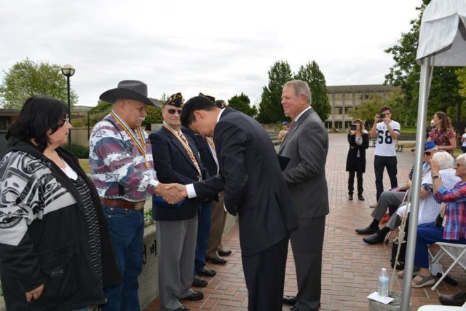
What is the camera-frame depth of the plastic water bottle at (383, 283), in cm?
351.6
